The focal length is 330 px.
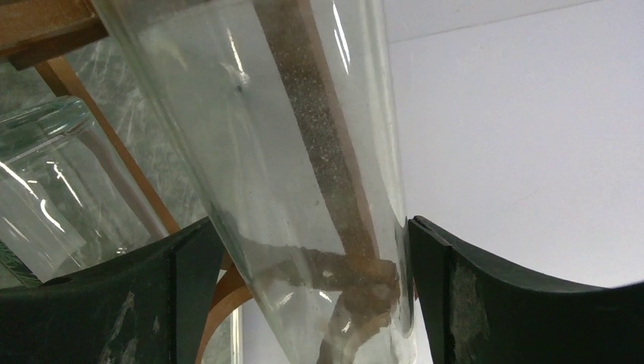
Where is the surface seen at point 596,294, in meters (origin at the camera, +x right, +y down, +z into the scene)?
(0.036, 0.015, 0.043)

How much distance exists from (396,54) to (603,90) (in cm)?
20.3

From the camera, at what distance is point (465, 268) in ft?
0.28

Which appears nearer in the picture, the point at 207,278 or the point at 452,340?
the point at 452,340

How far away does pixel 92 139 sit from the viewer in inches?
9.16

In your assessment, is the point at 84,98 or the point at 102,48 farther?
the point at 102,48

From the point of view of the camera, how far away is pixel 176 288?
101mm

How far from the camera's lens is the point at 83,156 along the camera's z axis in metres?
0.23

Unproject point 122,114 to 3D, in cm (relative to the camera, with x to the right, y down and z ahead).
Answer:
(-19.6, -6.3, 31.2)

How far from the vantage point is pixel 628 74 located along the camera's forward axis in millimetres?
288

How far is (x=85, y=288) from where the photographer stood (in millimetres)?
65

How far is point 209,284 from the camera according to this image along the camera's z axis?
128 millimetres

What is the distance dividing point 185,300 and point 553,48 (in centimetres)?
37.3

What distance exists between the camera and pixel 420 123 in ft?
1.22

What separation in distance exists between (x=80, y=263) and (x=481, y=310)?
271 millimetres

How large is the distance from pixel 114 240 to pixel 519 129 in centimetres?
38.1

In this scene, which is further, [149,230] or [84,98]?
[149,230]

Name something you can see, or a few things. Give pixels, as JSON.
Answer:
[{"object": "clear glass wine bottle", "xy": [288, 152]}]
